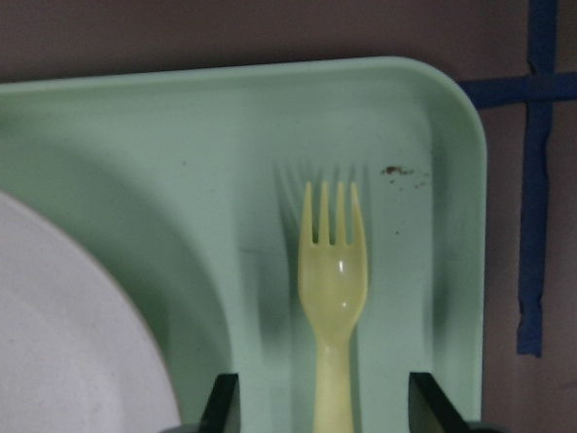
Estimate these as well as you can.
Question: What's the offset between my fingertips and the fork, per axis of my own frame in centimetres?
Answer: right by 0.3 centimeters, then up by 4.6 centimeters, then forward by 0.6 centimeters

